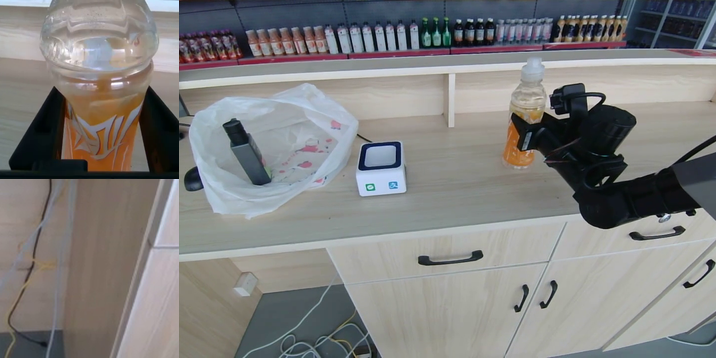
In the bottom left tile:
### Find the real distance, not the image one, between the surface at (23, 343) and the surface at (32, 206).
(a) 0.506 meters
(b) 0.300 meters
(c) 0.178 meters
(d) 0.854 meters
a

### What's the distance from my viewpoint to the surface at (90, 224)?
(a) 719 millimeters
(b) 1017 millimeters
a

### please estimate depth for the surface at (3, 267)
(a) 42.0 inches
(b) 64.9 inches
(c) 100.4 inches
a

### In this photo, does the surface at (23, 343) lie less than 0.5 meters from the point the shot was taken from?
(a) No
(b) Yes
a

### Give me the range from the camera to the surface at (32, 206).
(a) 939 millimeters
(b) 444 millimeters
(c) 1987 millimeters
a

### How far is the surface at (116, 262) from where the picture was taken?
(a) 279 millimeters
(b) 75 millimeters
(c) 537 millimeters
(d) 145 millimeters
c

